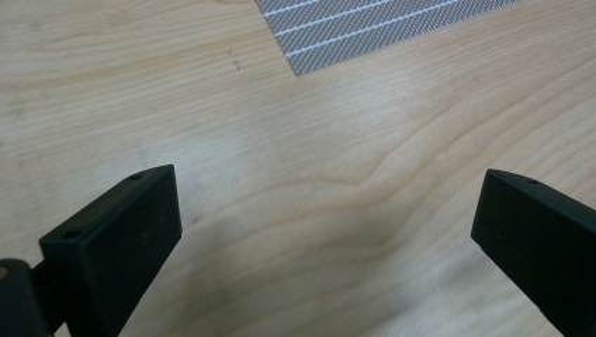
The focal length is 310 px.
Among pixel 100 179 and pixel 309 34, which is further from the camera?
pixel 309 34

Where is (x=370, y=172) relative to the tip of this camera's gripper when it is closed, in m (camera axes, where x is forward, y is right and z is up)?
(0.015, 0.021, 0.006)

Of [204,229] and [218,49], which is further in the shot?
[218,49]

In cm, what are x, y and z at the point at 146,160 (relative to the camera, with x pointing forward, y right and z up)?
(12.2, -6.1, 0.3)

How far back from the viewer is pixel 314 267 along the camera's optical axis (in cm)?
11.4

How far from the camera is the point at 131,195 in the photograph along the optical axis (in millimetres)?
69

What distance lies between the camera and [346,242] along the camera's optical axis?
118 millimetres

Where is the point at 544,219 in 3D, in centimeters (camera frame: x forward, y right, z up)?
(6.8, 5.5, -1.1)

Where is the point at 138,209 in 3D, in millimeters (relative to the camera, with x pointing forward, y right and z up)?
(69, -37, -9)

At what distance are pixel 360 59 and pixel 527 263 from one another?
0.353 feet

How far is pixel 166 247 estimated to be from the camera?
0.081m

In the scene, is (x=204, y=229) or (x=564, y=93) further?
(x=564, y=93)

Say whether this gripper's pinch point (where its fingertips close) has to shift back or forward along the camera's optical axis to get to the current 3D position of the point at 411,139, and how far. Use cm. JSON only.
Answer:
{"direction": "forward", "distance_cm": 2.1}

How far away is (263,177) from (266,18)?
0.266 ft

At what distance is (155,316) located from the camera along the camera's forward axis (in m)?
0.105

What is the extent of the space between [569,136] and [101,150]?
20.7 centimetres

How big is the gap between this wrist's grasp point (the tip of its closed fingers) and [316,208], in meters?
0.012

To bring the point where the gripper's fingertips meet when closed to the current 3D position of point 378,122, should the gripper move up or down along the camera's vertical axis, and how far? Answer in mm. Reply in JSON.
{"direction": "up", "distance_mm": 28}

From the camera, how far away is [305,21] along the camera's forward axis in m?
0.150

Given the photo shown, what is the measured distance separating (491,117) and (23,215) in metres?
0.198

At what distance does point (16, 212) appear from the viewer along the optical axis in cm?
11.2

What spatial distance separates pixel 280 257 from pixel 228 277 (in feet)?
0.066

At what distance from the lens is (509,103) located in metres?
0.145

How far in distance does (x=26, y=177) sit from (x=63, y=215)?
0.074 ft

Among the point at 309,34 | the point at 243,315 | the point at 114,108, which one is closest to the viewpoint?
the point at 243,315

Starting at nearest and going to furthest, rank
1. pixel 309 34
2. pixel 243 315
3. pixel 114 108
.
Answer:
pixel 243 315 < pixel 114 108 < pixel 309 34

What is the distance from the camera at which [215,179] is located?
122 mm
